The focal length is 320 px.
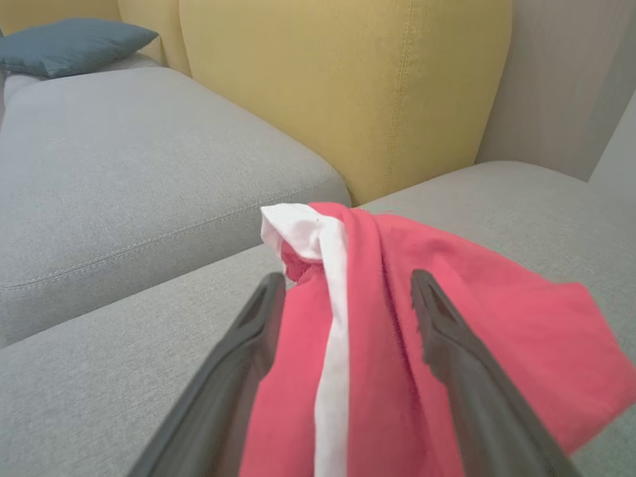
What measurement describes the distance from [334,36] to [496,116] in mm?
382

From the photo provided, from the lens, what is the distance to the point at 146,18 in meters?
1.516

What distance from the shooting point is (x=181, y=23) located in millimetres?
1214

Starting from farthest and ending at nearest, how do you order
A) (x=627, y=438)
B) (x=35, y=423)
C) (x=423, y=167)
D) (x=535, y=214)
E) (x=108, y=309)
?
(x=423, y=167) → (x=535, y=214) → (x=108, y=309) → (x=35, y=423) → (x=627, y=438)

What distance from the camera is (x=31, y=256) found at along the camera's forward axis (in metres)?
0.412

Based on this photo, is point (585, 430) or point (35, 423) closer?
point (585, 430)

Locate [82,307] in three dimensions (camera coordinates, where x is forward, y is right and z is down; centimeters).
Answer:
(41.3, -29.0, 8.5)

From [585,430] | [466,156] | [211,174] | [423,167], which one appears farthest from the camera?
[466,156]

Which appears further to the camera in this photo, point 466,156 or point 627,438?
point 466,156

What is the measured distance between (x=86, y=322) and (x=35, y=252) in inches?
7.18

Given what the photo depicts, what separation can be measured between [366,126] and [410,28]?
0.522 feet

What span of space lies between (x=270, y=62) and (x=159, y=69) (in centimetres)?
70.1

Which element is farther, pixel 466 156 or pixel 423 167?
pixel 466 156

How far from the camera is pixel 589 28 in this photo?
49.5 cm

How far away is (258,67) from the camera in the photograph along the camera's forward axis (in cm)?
82.4

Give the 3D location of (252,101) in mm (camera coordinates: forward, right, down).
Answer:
(915, -178, -376)

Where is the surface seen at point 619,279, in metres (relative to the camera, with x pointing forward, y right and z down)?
(0.304, 0.316, 0.043)

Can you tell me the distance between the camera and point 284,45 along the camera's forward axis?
2.309 ft

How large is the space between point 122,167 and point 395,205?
0.436 metres

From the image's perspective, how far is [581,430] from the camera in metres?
0.092

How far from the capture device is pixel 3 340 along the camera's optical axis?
40.2cm

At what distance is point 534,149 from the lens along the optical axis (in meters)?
0.630

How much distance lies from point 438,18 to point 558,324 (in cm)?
50.5
